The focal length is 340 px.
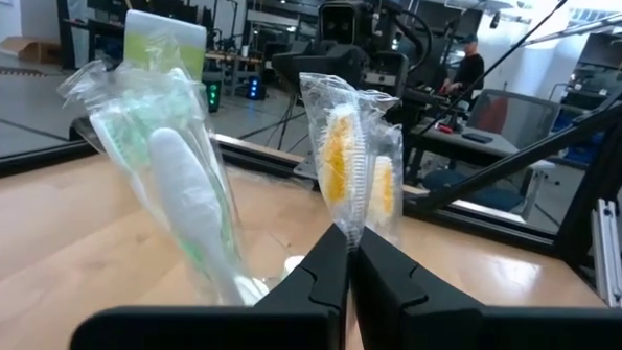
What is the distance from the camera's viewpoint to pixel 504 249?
19.93 inches

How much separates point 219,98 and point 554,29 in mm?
4513

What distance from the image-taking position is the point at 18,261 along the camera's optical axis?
0.272 metres

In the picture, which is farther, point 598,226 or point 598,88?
point 598,88

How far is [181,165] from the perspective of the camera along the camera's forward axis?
172 mm

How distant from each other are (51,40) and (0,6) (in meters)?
0.640

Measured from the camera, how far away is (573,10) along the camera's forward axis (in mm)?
4013

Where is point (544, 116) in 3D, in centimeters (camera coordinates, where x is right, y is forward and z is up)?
(140.8, 201.4, 35.3)

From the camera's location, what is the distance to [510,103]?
213.9 cm

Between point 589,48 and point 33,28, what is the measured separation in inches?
284.93

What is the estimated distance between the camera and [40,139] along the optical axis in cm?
268.3

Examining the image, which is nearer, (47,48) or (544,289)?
(544,289)

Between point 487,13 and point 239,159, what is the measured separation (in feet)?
15.967

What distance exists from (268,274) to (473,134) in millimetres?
1100

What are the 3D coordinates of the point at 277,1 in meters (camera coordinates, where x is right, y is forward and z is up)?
(-0.484, 4.852, 2.500)

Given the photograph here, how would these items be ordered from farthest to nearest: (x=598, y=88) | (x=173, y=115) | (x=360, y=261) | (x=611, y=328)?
(x=598, y=88), (x=173, y=115), (x=360, y=261), (x=611, y=328)

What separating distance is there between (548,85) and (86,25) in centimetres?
566.8

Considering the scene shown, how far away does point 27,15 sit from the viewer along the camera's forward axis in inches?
176.12

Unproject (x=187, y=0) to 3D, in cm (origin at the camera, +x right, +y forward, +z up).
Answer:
(-170.6, 464.6, 241.1)

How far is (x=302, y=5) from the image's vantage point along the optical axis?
4847 millimetres

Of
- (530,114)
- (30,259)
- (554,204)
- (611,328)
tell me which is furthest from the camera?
(554,204)

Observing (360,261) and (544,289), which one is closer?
(360,261)

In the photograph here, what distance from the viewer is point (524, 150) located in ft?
1.623
